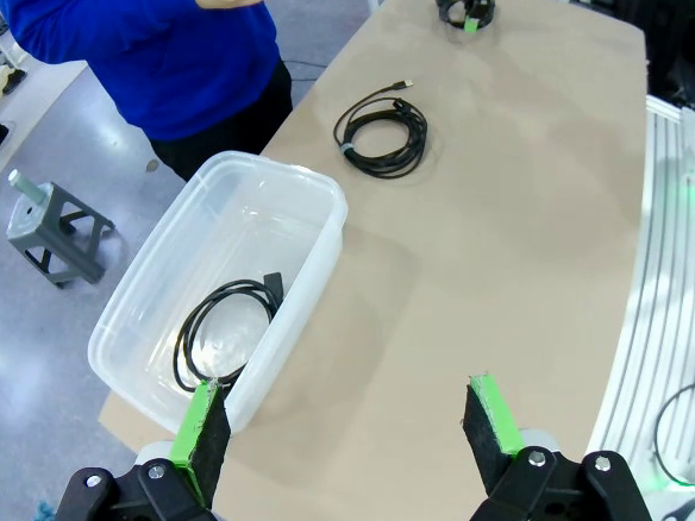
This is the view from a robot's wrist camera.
Report the point-to-point distance between pixel (73, 126) and pixel (94, 80). (in meters) No need to be exact.
0.5

How far apart are pixel (101, 208) and pixel (467, 24) in real space, point to point (meters)? No need to be exact.
1.9

Report the depth value at pixel (94, 80). (in meters) No need to be exact.
2.6

Between pixel (671, 36) and pixel (386, 474), how far is it (meters)? No need to be exact.
2.0

I'd like to know how much farther pixel (671, 36) is than pixel (503, 76) from where the camera is. (in meters) No need to be exact.
0.6

